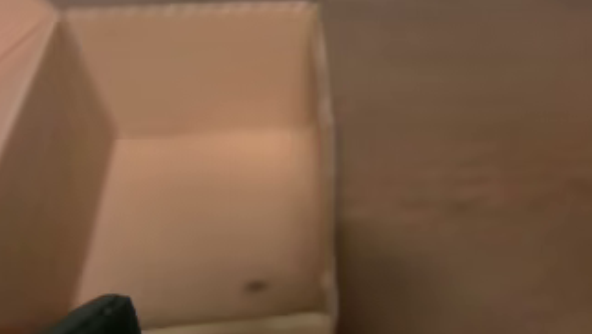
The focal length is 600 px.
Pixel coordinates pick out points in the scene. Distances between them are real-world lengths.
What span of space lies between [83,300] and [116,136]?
11.4 cm

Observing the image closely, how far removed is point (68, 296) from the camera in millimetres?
342

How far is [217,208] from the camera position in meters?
0.376

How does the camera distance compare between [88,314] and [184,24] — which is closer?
[88,314]

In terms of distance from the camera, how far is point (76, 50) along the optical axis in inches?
14.22

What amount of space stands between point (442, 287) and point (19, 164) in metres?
0.218

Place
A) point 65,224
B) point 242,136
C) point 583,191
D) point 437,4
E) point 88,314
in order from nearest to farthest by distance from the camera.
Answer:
point 88,314, point 65,224, point 583,191, point 242,136, point 437,4

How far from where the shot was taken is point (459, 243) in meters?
0.346

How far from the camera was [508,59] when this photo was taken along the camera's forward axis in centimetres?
44.3

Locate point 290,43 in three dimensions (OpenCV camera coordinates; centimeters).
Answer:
(-0.2, -7.2, 35.0)

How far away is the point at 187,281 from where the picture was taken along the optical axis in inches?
13.66

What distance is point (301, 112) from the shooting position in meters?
0.400

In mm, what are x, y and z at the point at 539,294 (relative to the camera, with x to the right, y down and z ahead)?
(136, 72, 321)

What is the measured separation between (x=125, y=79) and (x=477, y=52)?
0.257m

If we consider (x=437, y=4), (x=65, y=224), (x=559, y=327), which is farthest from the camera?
(x=437, y=4)

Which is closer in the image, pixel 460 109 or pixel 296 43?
pixel 296 43

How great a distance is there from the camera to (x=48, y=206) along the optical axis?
32.0 cm

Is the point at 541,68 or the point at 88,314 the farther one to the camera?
the point at 541,68

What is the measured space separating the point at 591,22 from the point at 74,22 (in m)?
0.393

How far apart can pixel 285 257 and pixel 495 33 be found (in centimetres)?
25.8

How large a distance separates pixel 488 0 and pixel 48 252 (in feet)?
1.254

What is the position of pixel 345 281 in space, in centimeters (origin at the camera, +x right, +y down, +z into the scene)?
(2.9, 6.3, 33.7)

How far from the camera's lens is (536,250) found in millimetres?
338
